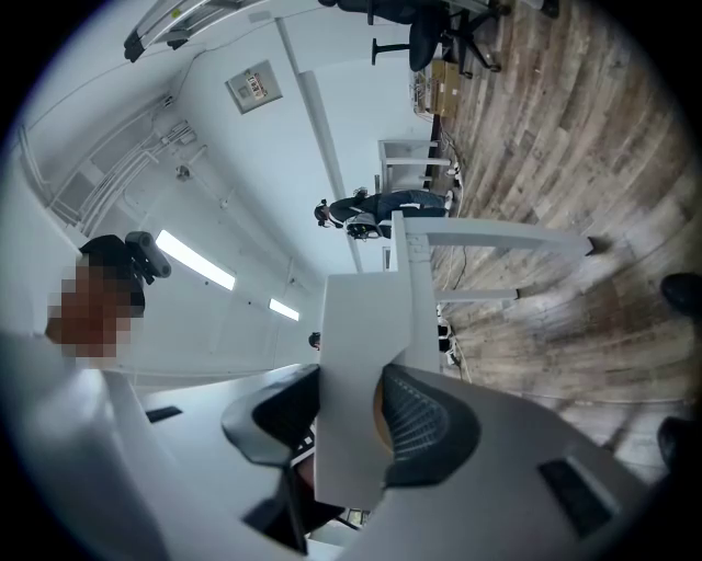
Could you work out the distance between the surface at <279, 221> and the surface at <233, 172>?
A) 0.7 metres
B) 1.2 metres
B)
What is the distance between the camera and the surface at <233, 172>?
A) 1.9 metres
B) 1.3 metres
A)
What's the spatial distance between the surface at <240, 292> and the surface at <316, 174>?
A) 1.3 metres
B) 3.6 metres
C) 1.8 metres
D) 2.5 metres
D)
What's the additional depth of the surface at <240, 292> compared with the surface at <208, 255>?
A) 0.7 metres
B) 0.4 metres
A)
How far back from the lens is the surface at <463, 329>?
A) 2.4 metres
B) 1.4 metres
B)
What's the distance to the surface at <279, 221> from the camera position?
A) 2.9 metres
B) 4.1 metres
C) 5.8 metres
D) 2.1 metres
A)
